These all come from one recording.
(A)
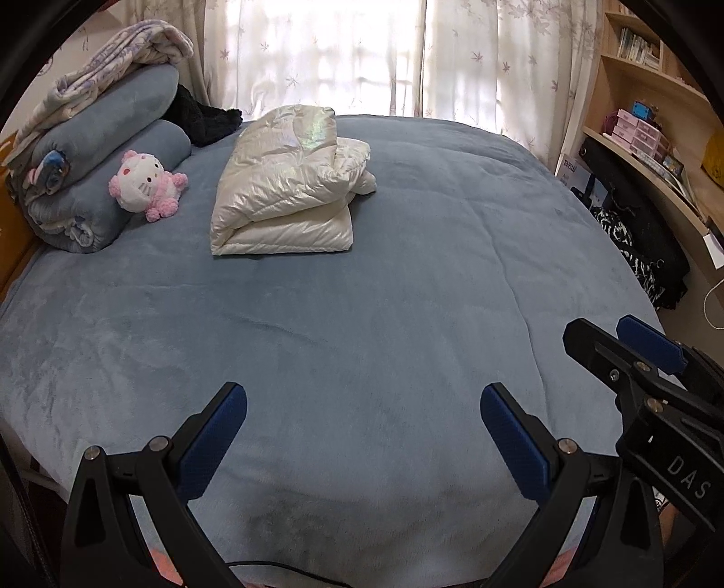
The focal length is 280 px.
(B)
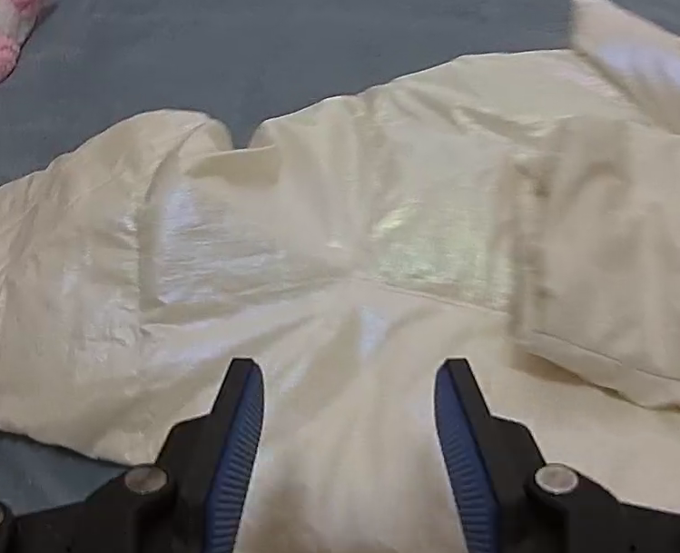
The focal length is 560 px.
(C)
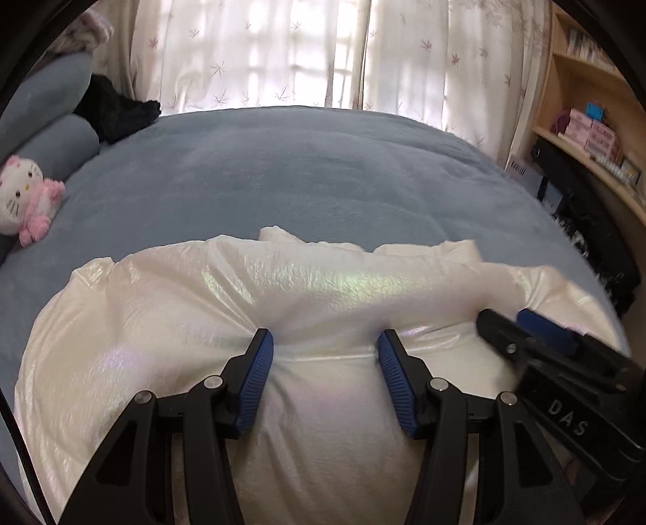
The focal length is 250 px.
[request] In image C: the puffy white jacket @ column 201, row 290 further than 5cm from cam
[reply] Yes.
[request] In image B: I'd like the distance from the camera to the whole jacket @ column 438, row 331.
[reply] Around 21.2cm.
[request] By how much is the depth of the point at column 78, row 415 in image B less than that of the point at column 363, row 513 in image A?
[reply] 4.0cm.
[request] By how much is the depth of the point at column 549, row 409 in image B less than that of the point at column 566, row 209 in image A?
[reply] 50.9cm.
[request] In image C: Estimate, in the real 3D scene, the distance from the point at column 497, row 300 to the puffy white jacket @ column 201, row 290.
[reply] Around 19.2cm.
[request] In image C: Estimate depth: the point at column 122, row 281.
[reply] Around 13.6cm.
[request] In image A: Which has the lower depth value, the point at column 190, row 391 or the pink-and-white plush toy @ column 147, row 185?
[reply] The point at column 190, row 391.
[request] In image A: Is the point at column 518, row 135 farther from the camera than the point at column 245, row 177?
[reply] Yes.
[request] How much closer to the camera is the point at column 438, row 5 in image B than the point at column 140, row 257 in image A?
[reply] 10.4cm.
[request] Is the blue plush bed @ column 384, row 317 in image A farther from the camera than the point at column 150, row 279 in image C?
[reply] Yes.
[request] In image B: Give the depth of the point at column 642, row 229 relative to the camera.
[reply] Around 20.4cm.
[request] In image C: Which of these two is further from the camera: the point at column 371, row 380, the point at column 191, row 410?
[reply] The point at column 371, row 380.
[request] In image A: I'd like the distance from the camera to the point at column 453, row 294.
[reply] Around 45.3cm.
